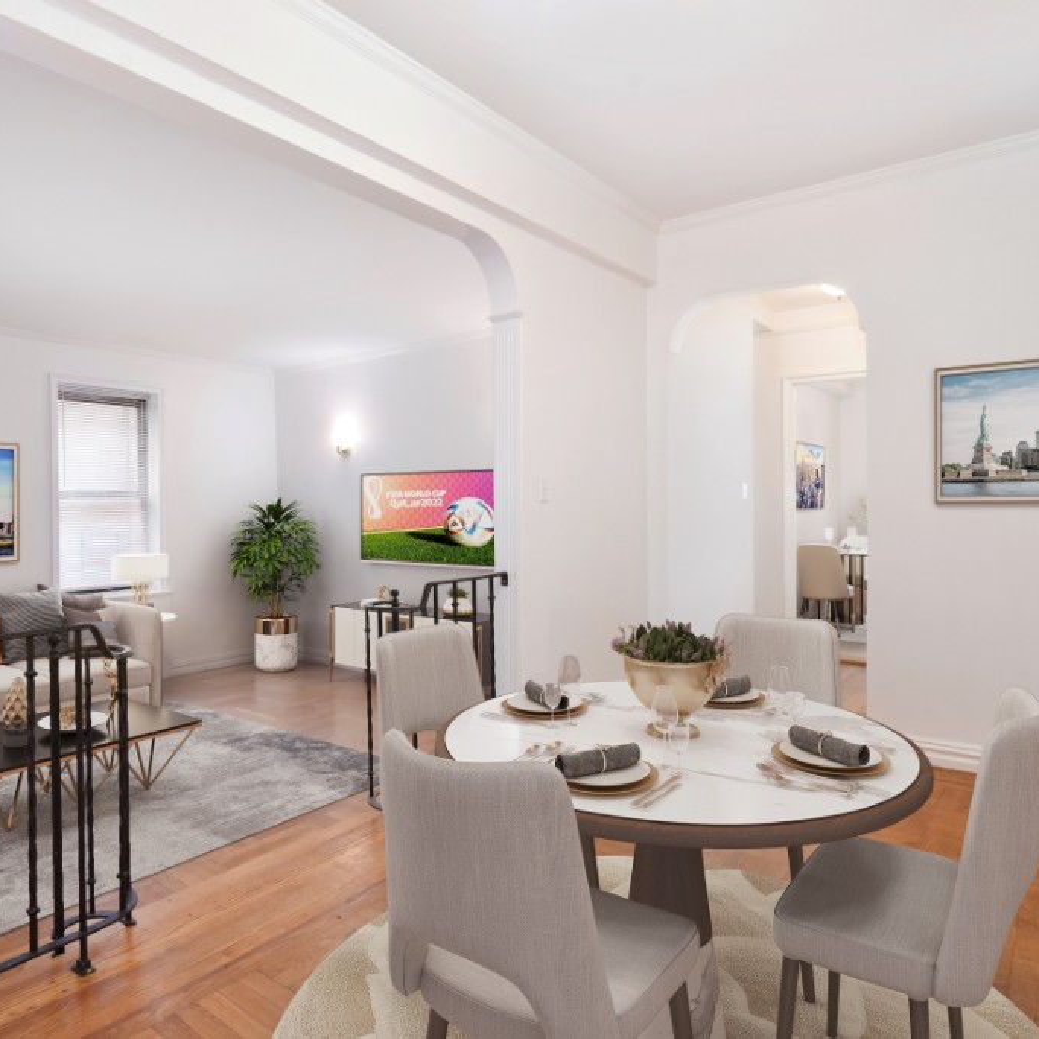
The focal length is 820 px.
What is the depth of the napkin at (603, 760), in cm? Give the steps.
Edges: (556, 767), (641, 753)
Physical size ≈ 16.9 cm
Size in pixels = √((641 − 556)² + (767 − 753)²) = 86 px
Depth = focal length × physical size ÷ size in pixels = 820 × 16.9 ÷ 86 = 161.1 cm
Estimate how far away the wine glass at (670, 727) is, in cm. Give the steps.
Edges: (658, 685), (681, 769)
Physical size ≈ 18.0 cm
Size in pixels = √((681 − 658)² + (769 − 685)²) = 87 px
Depth = focal length × physical size ÷ size in pixels = 820 × 18.0 ÷ 87 = 169.7 cm
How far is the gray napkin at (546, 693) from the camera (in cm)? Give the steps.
Edges: (523, 688), (569, 703)
Physical size ≈ 12.7 cm
Size in pixels = √((569 − 523)² + (703 − 688)²) = 48 px
Depth = focal length × physical size ÷ size in pixels = 820 × 12.7 ÷ 48 = 217.0 cm
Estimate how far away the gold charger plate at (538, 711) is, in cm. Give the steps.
Edges: (500, 702), (586, 709)
Physical size ≈ 22.2 cm
Size in pixels = √((586 − 500)² + (709 − 702)²) = 86 px
Depth = focal length × physical size ÷ size in pixels = 820 × 22.2 ÷ 86 = 211.7 cm
